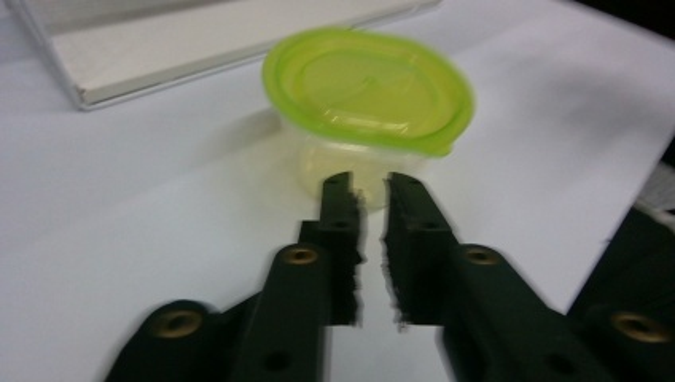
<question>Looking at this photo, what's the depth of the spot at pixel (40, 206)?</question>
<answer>The camera sees the spot at pixel (40, 206) at a depth of 17.1 cm.</answer>
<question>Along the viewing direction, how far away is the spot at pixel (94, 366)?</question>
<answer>From the viewpoint of this photo, the spot at pixel (94, 366) is 12.9 cm away.</answer>
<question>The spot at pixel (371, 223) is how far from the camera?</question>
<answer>From where the picture was taken, the spot at pixel (371, 223) is about 19.1 cm away.</answer>
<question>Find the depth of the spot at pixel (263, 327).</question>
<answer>The spot at pixel (263, 327) sits 5.5 cm from the camera.</answer>
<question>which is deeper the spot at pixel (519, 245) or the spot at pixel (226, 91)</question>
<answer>Checking the spot at pixel (519, 245) against the spot at pixel (226, 91), the farther from the camera turns out to be the spot at pixel (226, 91).</answer>
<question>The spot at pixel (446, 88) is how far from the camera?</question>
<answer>The spot at pixel (446, 88) appears at a camera distance of 17.9 cm.</answer>
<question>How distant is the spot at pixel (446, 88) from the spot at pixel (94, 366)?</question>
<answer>Going straight from the spot at pixel (94, 366) to the spot at pixel (446, 88) covers 19.7 cm.</answer>
